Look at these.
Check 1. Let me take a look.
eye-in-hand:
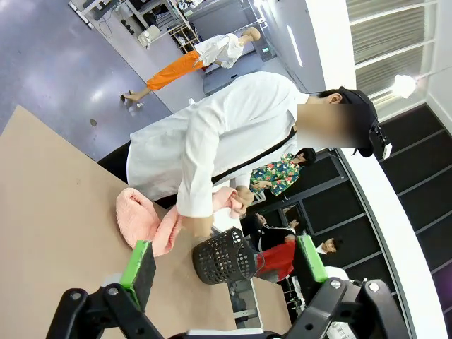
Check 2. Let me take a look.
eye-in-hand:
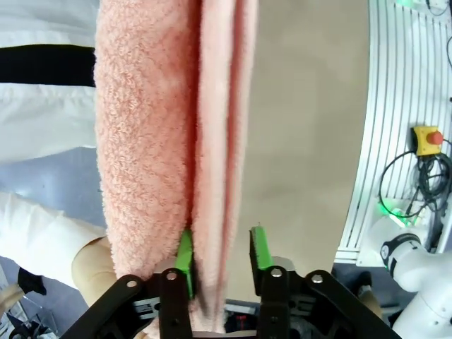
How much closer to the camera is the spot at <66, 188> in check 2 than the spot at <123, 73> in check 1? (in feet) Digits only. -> 4.0
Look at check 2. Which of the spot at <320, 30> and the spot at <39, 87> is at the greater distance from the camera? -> spot at <320, 30>
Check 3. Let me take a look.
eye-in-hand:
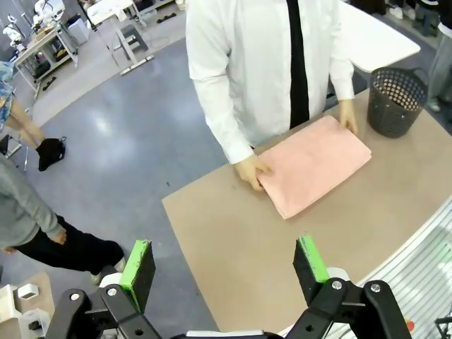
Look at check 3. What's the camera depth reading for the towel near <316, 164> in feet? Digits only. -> 2.8
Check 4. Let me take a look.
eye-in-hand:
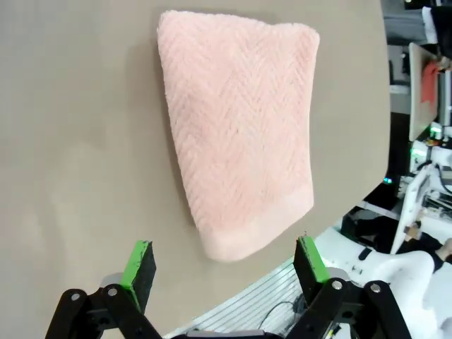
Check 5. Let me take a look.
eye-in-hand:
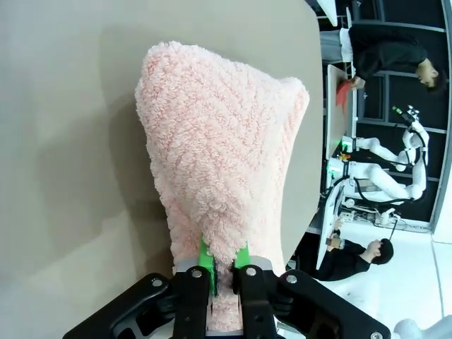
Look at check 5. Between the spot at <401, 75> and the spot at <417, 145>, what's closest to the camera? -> spot at <417, 145>
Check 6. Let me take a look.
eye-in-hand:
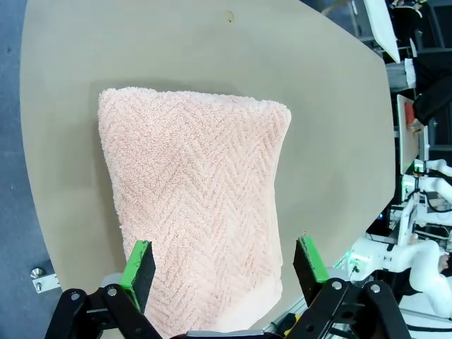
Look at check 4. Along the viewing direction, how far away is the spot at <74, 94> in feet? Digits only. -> 0.7
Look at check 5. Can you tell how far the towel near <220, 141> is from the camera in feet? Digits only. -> 0.4
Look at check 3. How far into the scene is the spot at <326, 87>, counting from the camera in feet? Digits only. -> 3.0
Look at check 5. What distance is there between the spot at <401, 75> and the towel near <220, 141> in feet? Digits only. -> 13.5
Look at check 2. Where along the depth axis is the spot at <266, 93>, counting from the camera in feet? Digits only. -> 1.7
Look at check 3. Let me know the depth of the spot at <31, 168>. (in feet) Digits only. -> 8.2
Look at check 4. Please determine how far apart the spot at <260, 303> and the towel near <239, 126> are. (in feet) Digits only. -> 2.1
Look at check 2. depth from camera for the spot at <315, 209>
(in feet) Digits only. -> 1.8
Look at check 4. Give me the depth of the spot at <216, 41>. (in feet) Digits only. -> 0.7
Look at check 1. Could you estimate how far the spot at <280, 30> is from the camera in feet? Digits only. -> 15.3
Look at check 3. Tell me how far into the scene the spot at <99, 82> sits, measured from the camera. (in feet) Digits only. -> 10.0
